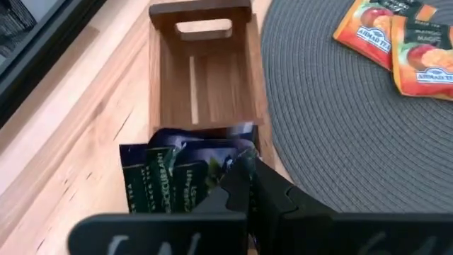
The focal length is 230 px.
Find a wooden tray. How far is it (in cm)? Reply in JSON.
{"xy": [208, 91], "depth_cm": 19.5}
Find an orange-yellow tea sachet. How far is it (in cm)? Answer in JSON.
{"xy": [422, 39], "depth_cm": 20.3}
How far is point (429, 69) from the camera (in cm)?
19.5
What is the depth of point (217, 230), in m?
0.034
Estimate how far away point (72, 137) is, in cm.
19.9
